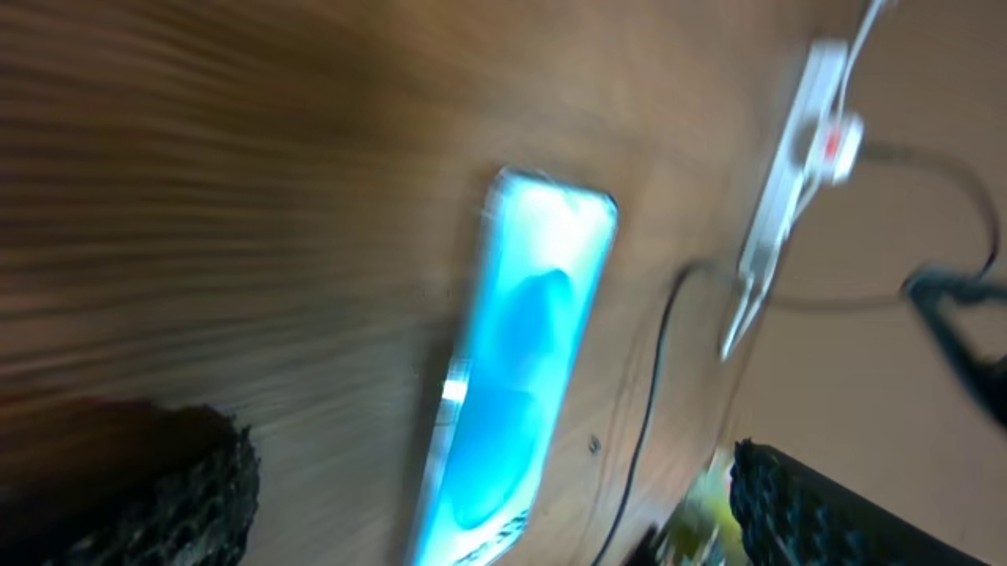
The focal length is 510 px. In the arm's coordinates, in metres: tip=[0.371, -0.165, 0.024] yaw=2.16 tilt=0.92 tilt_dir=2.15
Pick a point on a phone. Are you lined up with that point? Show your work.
Phone: pixel (551, 219)
Spot straight below the gripper: (361, 382)
Gap right in the picture ≈ 0.069 m
Gap up in the picture ≈ 0.021 m
Picture right, in the arm's axes = (cos(yaw), sin(yaw)) = (cos(2.16), sin(2.16)) = (-0.556, 0.831)
Picture up, in the arm's axes = (-sin(yaw), cos(yaw)) = (-0.831, -0.556)
Move = gap right × picture right + gap up × picture up = 0.069 × (-0.556, 0.831) + 0.021 × (-0.831, -0.556) = (-0.056, 0.046) m
Goal = tip + move = (0.371, -0.165) + (-0.056, 0.046) = (0.315, -0.119) m
Length of the move = √((-0.056)² + 0.046²) = 0.072 m
Lined up (within 0.02 m)? 0.072 ≥ 0.02, so no
